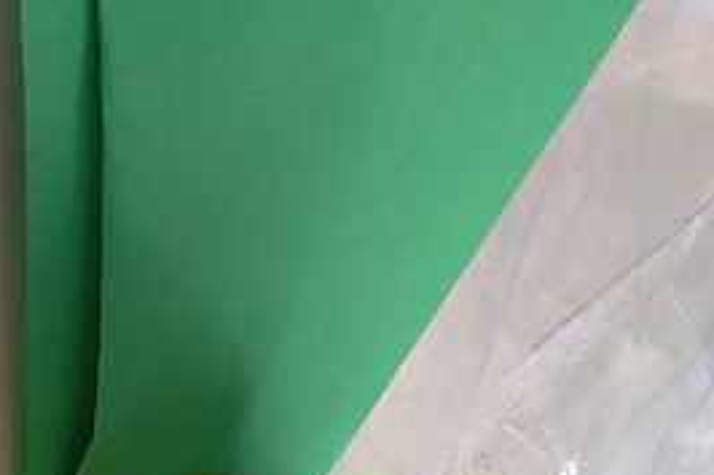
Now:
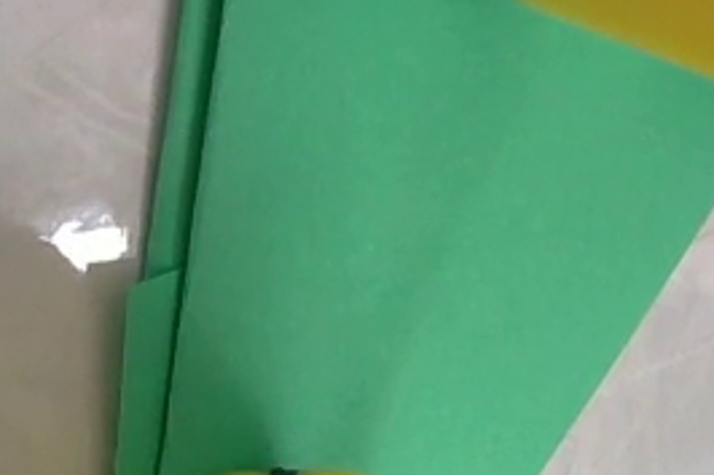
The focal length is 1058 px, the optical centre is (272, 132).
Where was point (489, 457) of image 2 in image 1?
[469, 144]
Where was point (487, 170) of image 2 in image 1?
out of view
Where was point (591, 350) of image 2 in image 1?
[578, 34]
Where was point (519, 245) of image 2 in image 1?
out of view
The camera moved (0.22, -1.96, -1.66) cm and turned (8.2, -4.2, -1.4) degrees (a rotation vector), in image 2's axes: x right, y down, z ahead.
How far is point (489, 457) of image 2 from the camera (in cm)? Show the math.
In image 1: (469, 144)
Lens distortion: small
Without the rotation = (469, 144) rotated by (-8.2, 4.2, 1.4) degrees = (551, 304)
Disparity in y = 304 - 457 = -153 px
Pixels from centre = 304 - 132 = 172 px
Depth = (focal length * move down - pixels from centre * move ahead) / disparity = (1058 * (-1.96) - 172 * (-1.66)) / (-153) = (-2073.68 - (-285.52)) / (-153) = -1788.16 / (-153) = 11.7 cm
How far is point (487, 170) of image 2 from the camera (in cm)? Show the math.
In image 1: out of view, so can't triangulate
Depth by eye ≈ 10.3 cm
